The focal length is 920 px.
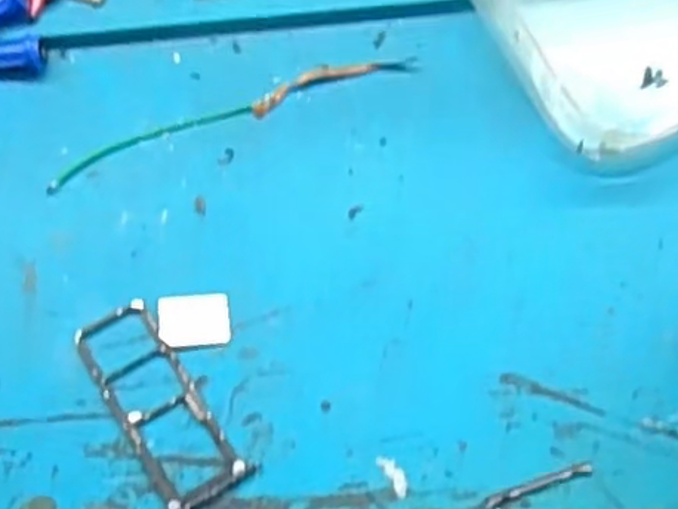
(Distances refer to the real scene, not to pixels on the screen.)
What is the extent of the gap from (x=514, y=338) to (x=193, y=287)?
60mm

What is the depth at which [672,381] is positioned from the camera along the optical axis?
0.170 metres

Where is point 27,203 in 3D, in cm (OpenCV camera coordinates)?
(-6.0, -1.0, 17.4)

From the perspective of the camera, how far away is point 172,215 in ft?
0.576

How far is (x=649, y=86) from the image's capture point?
19.1 cm

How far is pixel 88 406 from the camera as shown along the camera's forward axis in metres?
0.160

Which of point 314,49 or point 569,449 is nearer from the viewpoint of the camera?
point 569,449

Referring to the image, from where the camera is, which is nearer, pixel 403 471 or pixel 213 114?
pixel 403 471

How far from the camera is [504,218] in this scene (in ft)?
0.591

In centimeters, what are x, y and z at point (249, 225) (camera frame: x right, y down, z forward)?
(-1.7, -0.5, 17.6)

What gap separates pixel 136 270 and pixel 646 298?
96mm

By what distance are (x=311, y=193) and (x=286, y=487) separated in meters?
0.057

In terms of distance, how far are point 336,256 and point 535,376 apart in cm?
4.3

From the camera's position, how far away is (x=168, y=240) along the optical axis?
0.174 m

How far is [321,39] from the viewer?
194mm

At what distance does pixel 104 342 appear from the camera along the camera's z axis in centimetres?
16.4

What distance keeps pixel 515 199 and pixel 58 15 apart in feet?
0.323

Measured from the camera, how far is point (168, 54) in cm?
18.9

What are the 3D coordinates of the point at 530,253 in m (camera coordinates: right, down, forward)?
(0.036, 0.000, 0.178)

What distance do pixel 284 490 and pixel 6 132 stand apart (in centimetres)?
8.8
